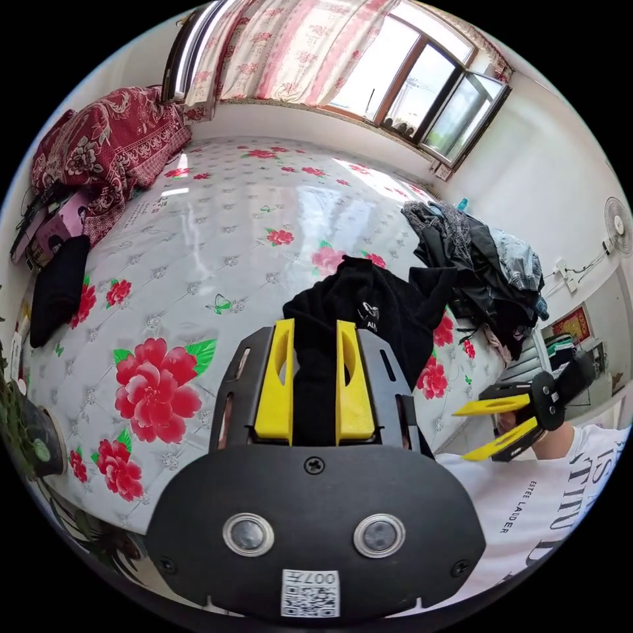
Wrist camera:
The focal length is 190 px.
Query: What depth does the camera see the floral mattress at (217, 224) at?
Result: 48.1 cm.
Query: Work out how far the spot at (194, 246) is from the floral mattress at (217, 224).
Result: 11.7 cm.
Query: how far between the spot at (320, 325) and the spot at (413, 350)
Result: 24.9 cm.
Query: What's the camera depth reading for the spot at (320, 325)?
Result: 35.2 cm.
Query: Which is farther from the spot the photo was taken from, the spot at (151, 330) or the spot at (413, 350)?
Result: The spot at (413, 350).
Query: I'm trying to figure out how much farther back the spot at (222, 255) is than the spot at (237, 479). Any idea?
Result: 39.3 cm.
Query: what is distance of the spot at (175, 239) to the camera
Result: 41.1 cm.
